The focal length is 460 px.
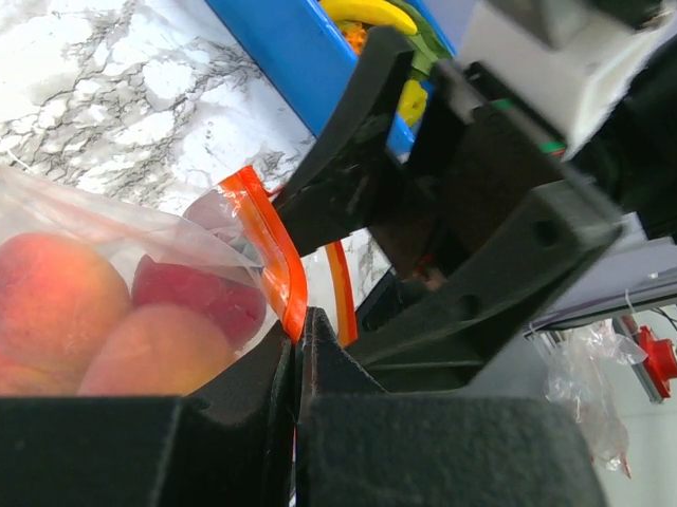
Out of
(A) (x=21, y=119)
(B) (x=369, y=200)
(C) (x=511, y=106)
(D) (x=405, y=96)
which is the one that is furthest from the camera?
(D) (x=405, y=96)

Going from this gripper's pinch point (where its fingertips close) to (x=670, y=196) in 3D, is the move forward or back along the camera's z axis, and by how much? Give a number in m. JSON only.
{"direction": "forward", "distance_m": 0.073}

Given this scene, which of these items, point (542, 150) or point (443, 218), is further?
point (443, 218)

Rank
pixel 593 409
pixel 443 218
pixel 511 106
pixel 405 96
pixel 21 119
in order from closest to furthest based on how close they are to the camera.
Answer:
pixel 511 106 → pixel 443 218 → pixel 21 119 → pixel 405 96 → pixel 593 409

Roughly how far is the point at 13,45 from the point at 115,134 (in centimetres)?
10.2

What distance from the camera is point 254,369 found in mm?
92

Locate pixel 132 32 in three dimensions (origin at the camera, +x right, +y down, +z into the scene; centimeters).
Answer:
(-21.2, -22.8, 46.3)

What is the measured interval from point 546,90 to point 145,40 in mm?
455

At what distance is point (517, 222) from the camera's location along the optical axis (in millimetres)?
131

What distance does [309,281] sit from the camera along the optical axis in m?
0.521

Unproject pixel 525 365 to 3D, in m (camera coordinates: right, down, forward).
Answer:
(0.335, 0.203, 0.829)

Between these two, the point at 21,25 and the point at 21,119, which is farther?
the point at 21,25

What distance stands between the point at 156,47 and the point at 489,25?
428 millimetres

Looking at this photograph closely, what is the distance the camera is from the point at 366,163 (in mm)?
201

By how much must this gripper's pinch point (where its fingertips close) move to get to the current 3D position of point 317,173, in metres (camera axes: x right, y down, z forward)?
(0.004, -0.053, 0.041)

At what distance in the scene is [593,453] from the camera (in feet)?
2.715

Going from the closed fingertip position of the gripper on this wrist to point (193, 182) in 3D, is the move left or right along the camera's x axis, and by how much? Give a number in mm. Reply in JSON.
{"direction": "left", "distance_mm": 133}

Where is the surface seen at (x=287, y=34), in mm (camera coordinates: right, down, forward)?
(-60, -254, 529)

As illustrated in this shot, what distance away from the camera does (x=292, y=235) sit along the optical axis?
0.207 meters

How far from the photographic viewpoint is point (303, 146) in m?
0.597

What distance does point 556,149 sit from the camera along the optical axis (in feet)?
0.462

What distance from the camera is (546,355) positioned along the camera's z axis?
0.900 m

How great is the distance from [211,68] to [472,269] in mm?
479

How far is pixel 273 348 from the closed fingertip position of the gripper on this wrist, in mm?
44

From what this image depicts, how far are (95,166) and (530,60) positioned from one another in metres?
0.362

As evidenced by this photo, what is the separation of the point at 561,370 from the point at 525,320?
787 mm

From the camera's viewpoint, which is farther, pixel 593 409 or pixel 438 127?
pixel 593 409
